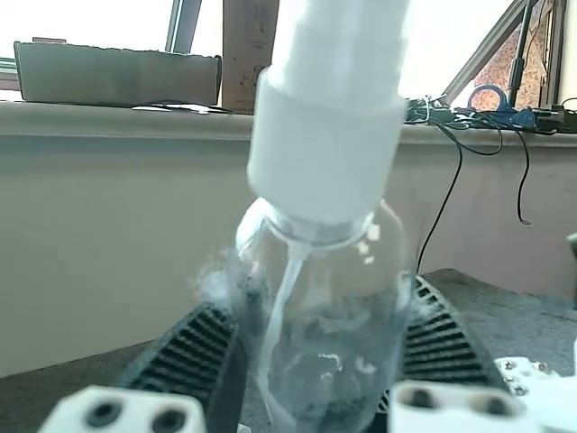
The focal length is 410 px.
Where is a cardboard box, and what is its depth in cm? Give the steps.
Pixel: (57, 72)
Edges: (18, 71), (220, 81)
Size in the image = √((220 − 18)² + (81 − 71)²) = 202 px
Physical size ≈ 20.0 cm
Depth = focal length × physical size / size in the image = 410 × 20.0 / 202 = 40.6 cm
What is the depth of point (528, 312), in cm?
41.3
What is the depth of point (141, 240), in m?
0.466
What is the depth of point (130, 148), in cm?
43.8
